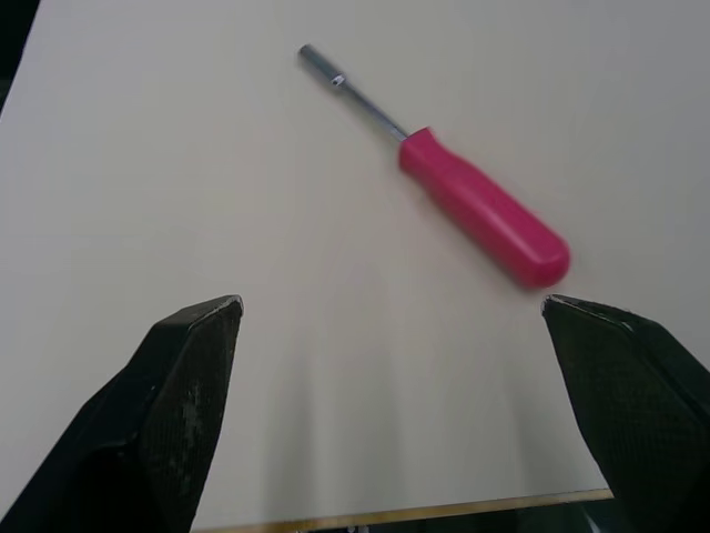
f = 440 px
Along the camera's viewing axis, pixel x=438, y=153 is 184 millimetres out.
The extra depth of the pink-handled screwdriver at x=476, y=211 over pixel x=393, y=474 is 26 millimetres.
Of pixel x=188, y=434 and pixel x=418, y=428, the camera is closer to pixel x=188, y=434.
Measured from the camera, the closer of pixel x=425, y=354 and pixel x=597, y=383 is pixel x=597, y=383.
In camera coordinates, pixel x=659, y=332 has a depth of 71 millimetres.
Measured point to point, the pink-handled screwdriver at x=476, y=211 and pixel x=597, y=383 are 98 millimetres apart.
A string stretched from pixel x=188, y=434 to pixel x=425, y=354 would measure 105 millimetres.
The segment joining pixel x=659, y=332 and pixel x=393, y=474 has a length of 99 millimetres.
